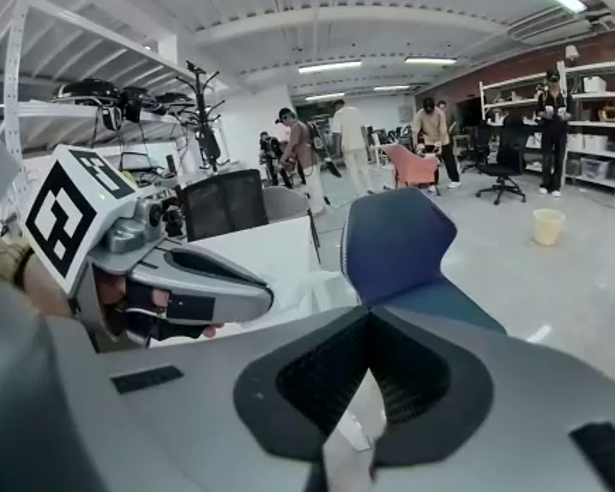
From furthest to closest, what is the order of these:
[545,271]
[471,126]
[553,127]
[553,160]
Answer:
[471,126]
[553,160]
[553,127]
[545,271]

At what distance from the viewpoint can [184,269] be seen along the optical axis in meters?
0.147

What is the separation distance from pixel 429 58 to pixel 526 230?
392.1cm

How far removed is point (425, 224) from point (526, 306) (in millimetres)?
929

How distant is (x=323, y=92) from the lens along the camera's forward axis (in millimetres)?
4526

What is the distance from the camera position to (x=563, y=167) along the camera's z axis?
140.6 centimetres

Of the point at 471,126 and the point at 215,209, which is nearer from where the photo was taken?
the point at 215,209

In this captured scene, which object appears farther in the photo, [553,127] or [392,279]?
[553,127]

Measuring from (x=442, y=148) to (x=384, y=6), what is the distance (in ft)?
7.552

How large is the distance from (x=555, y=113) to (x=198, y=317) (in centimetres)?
360.0

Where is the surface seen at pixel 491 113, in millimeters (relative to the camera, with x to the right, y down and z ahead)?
(3809, -2768, 2844)

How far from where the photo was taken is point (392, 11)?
5.465 feet

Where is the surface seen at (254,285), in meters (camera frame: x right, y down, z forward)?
(-0.040, 0.030, 0.169)

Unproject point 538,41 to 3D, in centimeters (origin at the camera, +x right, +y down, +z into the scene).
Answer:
(359.0, -331.4, 110.1)

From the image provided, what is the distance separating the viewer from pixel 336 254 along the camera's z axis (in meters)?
2.153

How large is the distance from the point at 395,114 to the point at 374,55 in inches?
61.65

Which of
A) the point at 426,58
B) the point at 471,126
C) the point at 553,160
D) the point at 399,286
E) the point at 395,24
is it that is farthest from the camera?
the point at 471,126

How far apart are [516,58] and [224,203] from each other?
541.2cm

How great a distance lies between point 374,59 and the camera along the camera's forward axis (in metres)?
3.446

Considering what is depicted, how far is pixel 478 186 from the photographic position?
2.531 m

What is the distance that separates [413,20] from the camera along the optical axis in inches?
66.57

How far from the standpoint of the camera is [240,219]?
3.904 ft

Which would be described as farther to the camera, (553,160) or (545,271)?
(553,160)
